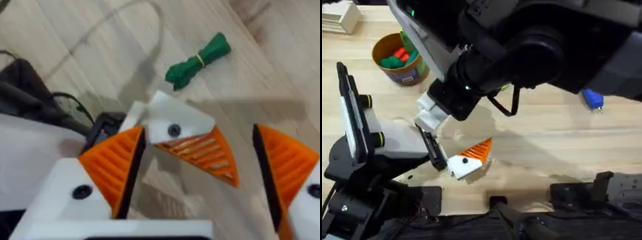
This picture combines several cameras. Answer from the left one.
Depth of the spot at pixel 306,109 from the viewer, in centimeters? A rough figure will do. 35 centimeters from the camera.
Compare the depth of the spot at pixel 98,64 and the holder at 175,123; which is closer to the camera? The holder at 175,123.
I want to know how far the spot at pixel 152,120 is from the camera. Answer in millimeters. I'd say 210 millimeters.
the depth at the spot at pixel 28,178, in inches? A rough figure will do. Close to 7 inches.
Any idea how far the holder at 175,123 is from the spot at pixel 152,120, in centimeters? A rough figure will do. It comes to 2 centimeters.
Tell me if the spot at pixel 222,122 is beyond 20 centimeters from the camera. Yes
